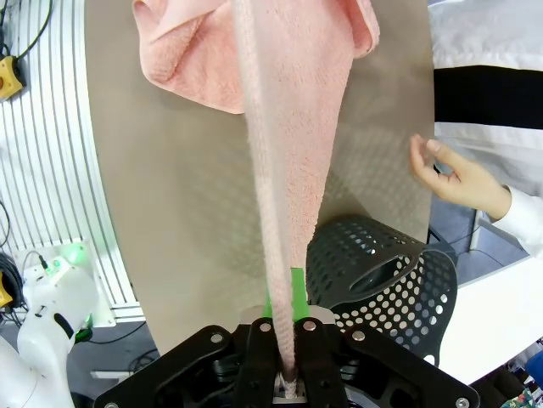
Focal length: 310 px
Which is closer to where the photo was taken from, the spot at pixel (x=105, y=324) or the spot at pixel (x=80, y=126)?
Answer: The spot at pixel (x=80, y=126) is the nearer one.
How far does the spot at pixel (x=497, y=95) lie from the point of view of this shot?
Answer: I'd estimate 0.361 m.
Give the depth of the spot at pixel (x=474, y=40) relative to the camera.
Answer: Around 0.372 m.
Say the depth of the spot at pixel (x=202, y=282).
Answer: The camera is 0.531 m from the spot at pixel (x=202, y=282).
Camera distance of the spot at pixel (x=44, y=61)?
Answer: Around 0.460 m.
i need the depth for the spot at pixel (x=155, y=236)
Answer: Roughly 0.488 m from the viewpoint.
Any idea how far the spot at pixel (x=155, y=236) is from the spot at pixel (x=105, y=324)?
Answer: I'd say 0.384 m.
